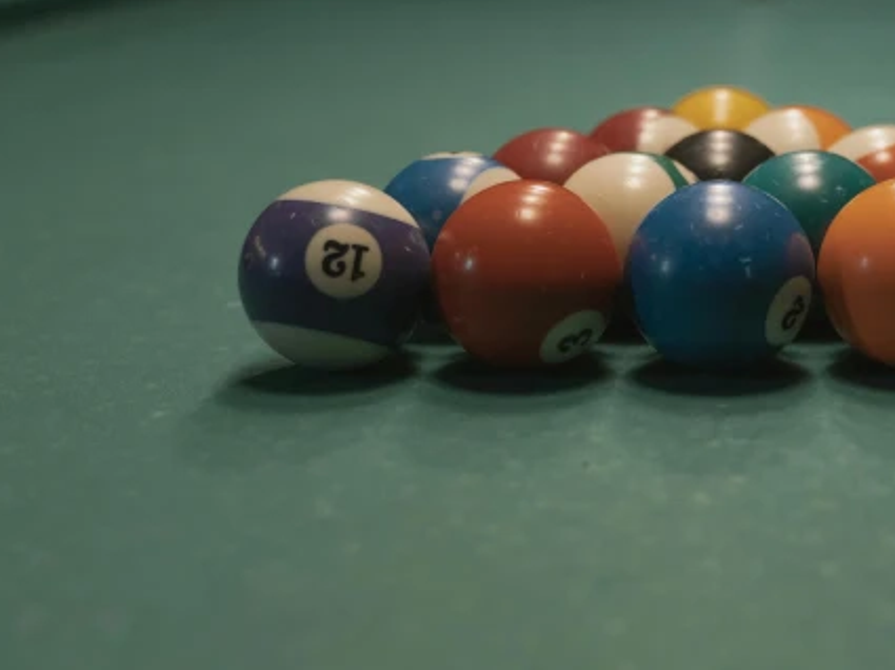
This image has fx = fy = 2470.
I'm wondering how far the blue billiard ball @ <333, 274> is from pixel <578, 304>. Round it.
7 cm.
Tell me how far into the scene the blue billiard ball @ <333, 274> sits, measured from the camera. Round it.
75 cm.
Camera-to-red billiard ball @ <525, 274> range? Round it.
74 cm.
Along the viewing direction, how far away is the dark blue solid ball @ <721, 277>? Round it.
74 cm.
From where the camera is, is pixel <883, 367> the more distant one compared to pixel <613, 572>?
Yes.
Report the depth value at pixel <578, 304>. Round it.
75 cm.
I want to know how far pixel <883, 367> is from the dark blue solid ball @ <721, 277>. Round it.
6 cm.
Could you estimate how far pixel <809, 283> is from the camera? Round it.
76 cm.
